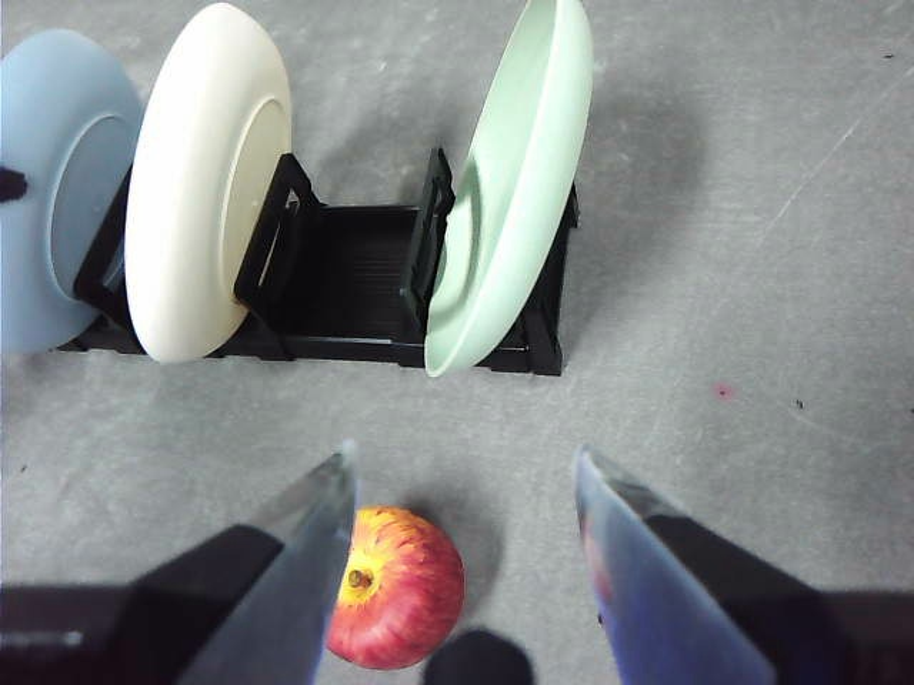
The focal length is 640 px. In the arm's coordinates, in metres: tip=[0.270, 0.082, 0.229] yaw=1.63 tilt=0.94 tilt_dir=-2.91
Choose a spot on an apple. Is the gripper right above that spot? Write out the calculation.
Apple: at (396, 587)
Spot straight below the gripper: (562, 623)
Error right in the image: about -0.068 m
Error up in the image: about 0.008 m
Image right, in the arm's axes = (cos(yaw), sin(yaw)) = (cos(1.63), sin(1.63)) = (-0.059, 0.998)
Image up, in the arm's axes = (-sin(yaw), cos(yaw)) = (-0.998, -0.059)
Move = error right * image right + error up * image up = -0.068 * (-0.059, 0.998) + 0.008 * (-0.998, -0.059) = (-0.004, -0.068) m
Goal = tip + move = (0.270, 0.082) + (-0.004, -0.068) = (0.266, 0.014) m
Length of the move = sqrt((-0.004)^2 + (-0.068)^2) = 0.068 m
Lined up (within 0.02 m)? 0.068 >= 0.02, so no
